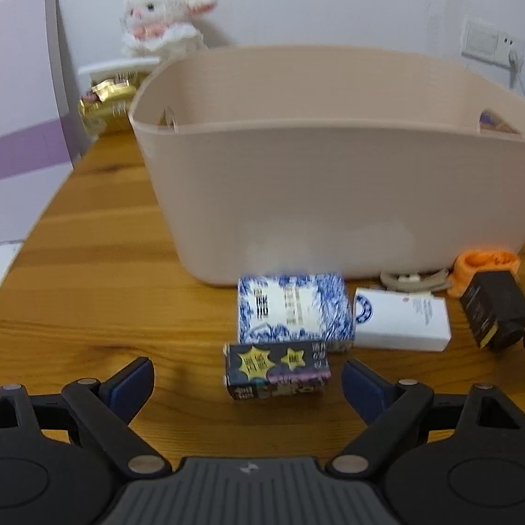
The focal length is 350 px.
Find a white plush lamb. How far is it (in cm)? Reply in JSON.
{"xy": [159, 4], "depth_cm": 39.2}
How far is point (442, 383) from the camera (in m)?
0.18
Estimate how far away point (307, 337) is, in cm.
18.0
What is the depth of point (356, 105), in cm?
31.1
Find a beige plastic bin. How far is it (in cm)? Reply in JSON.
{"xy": [355, 162], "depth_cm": 14.7}
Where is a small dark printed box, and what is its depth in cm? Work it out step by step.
Location: (265, 370)
Edges: (225, 372), (329, 367)
Size in pixels = √((329 - 225)² + (372 - 367)²) = 104 px
Real size ≈ 5.1 cm
Distance = focal length × real size / size in pixels = 350 × 5.1 / 104 = 17.2 cm
